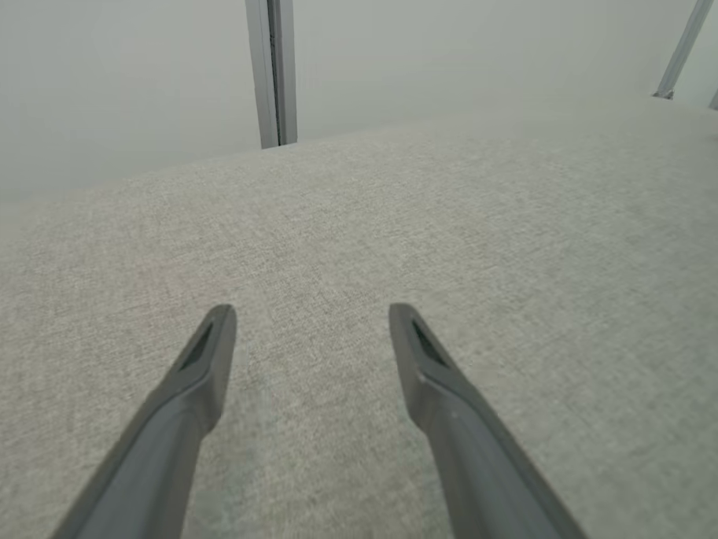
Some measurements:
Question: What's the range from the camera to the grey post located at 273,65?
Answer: 560 millimeters.

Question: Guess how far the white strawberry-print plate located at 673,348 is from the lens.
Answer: This image doesn't seem to have a white strawberry-print plate in it.

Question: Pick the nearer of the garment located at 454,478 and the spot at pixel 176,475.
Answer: No garment in view, so I can't say.

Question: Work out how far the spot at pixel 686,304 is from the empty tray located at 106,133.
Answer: I can't find the empty tray in this picture.

